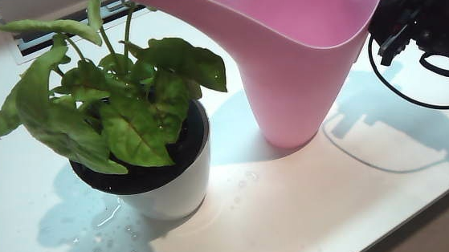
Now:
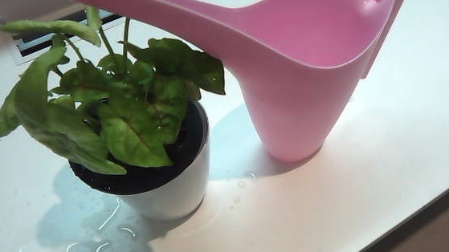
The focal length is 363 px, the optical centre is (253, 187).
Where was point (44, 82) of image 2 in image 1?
[46, 81]
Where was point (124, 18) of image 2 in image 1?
[125, 18]
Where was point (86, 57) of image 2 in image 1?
[87, 57]
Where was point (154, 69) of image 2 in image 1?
[155, 69]
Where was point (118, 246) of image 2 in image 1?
[118, 246]
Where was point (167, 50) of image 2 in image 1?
[168, 49]
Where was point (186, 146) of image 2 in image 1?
[187, 146]
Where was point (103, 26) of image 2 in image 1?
[104, 26]
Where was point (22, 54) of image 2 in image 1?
[23, 54]
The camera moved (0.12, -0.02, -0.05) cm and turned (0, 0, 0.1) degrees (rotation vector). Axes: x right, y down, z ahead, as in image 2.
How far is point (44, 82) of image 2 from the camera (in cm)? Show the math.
In image 1: (46, 81)
Lens distortion: small
With the camera's turn undone = (46, 81) rotated by (0, 0, -0.1) degrees = (46, 81)
Parallax in x = 46 - 44 = 2 px, too small to triangulate
Depth by eye ≈ 21.0 cm
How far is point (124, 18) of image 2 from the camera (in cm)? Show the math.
In image 1: (125, 18)
Lens distortion: small
With the camera's turn undone = (125, 18) rotated by (0, 0, -0.1) degrees = (125, 18)
Parallax in x = 125 - 124 = 1 px, too small to triangulate
Depth by eye ≈ 65.2 cm
